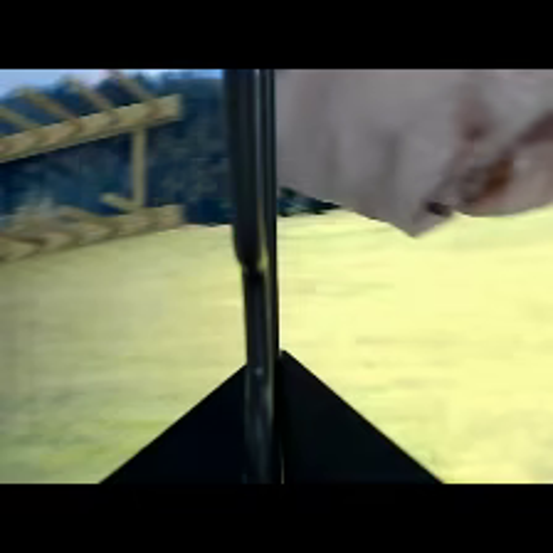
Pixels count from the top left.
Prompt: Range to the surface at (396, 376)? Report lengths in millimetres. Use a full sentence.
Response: The z-distance from the camera to the surface at (396, 376) is 473 millimetres.

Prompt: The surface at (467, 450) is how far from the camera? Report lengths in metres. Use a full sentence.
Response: The surface at (467, 450) is at a depth of 0.451 metres.

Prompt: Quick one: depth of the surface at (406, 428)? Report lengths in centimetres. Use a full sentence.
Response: The range from the camera to the surface at (406, 428) is 46.7 centimetres.

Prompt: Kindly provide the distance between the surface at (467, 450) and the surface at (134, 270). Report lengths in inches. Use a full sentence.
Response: The distance of the surface at (467, 450) from the surface at (134, 270) is about 12.7 inches.

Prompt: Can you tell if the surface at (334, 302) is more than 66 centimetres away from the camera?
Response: no

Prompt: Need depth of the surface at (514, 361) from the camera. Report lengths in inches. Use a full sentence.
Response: Seen from the camera, the surface at (514, 361) lies at a depth of 17.7 inches.

